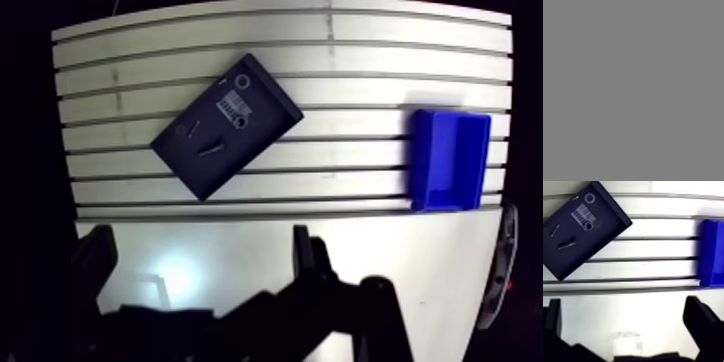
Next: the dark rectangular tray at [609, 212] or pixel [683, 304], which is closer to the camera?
The dark rectangular tray at [609, 212].

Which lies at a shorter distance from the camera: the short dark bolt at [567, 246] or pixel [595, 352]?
The short dark bolt at [567, 246].

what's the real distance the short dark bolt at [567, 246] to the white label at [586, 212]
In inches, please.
3.4 in.

